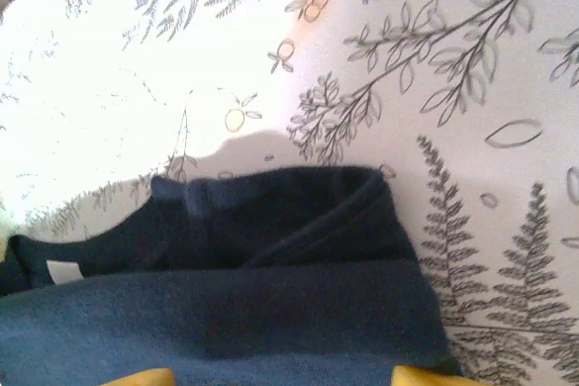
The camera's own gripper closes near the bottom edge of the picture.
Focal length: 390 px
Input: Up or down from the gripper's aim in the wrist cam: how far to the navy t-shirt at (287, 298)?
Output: up: 0.3 in
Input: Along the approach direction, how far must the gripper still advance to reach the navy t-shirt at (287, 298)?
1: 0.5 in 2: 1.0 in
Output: 2
